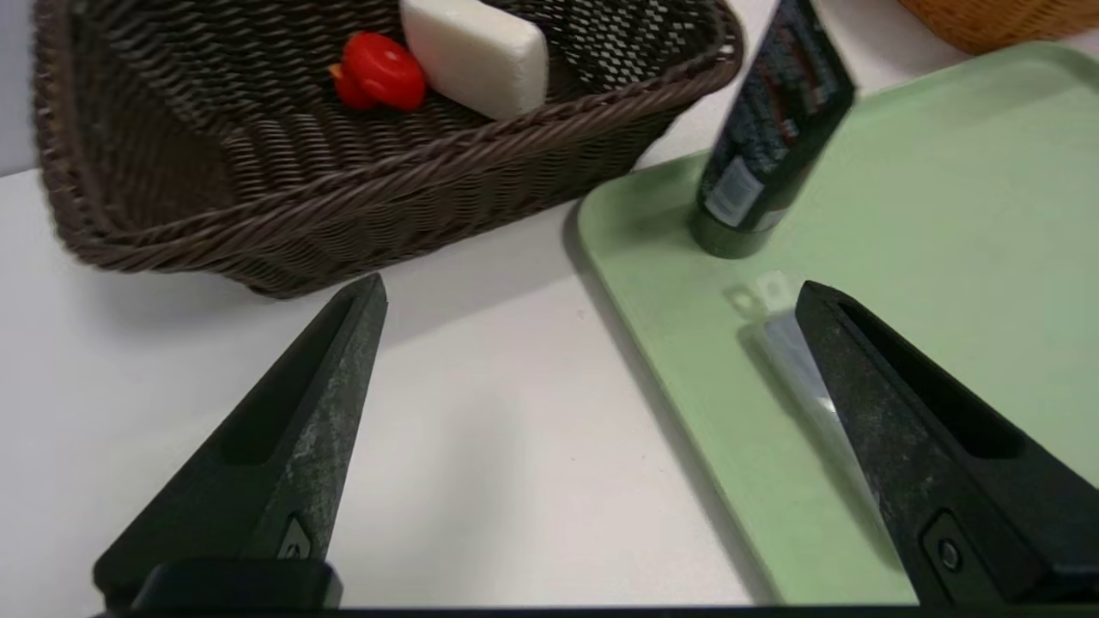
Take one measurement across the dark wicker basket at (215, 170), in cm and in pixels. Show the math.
Actual size ≈ 26.3 cm
Edges: (39, 148), (646, 148)
Apparent size = 646 - 39 = 607 px
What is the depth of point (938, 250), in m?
0.31
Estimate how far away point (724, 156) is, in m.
0.26
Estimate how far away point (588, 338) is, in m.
0.29
